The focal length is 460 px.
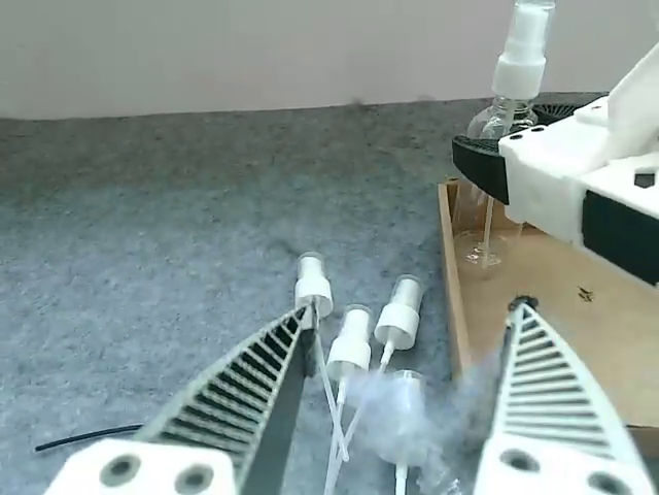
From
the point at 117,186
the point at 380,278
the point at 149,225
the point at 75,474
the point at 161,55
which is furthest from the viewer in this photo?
the point at 161,55

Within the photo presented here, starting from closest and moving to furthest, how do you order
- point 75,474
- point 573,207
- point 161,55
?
point 75,474, point 573,207, point 161,55

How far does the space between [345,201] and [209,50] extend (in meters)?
0.20

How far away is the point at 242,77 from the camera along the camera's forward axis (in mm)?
434

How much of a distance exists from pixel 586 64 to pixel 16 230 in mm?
488

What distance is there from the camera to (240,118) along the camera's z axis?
1.459 feet

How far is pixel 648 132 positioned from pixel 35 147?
1.601ft

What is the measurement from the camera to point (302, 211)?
0.35 metres

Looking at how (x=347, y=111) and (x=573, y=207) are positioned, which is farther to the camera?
(x=347, y=111)

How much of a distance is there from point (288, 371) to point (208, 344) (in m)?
0.18

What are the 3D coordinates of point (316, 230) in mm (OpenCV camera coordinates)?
(-9, -12, 335)

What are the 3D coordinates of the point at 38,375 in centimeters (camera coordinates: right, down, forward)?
(-17.3, 7.7, 27.8)

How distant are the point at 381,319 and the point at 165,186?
0.749 feet

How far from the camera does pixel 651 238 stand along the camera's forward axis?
0.15 metres

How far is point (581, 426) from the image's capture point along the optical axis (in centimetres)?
8.0

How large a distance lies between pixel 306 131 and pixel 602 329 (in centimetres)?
27.9

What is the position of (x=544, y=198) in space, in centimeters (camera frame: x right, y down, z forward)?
(8.6, -2.0, 18.7)

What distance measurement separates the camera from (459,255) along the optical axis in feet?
1.00

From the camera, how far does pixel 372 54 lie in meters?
0.41

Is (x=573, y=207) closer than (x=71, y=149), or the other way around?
(x=573, y=207)

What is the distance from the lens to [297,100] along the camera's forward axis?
1.460ft

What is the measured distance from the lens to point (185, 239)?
34.3 cm

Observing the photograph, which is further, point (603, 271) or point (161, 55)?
point (161, 55)
